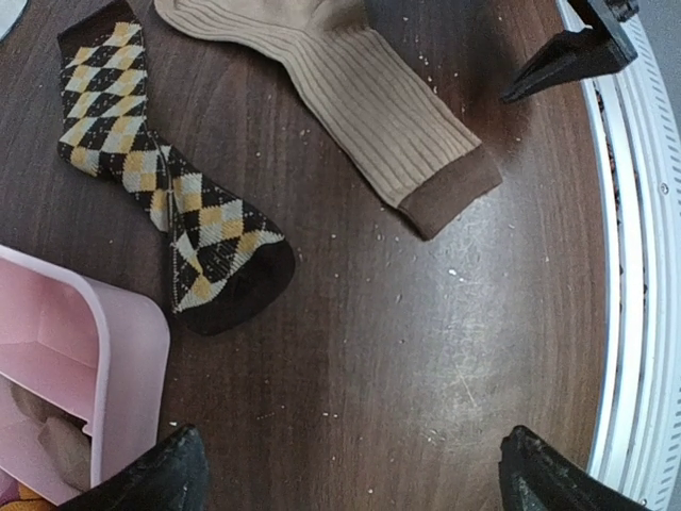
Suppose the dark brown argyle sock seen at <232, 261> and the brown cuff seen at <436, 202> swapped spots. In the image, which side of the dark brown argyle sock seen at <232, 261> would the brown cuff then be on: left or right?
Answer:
left
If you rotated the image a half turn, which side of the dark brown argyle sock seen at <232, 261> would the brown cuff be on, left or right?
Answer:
left
